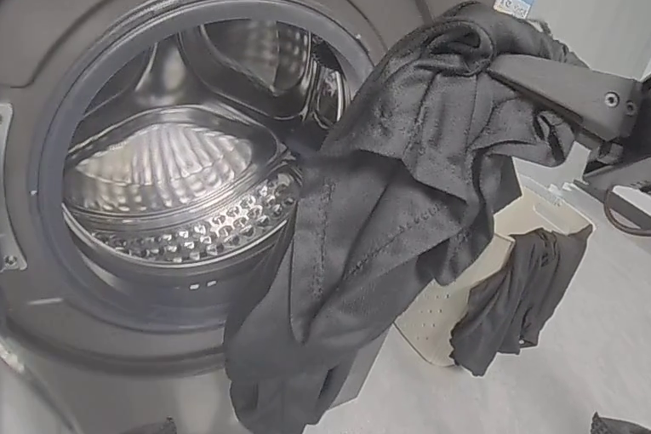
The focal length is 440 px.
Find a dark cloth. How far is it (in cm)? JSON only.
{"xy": [405, 188], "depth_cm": 21.2}
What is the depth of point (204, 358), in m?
0.452
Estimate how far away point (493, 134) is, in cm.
21.1
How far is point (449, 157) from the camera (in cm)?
20.4
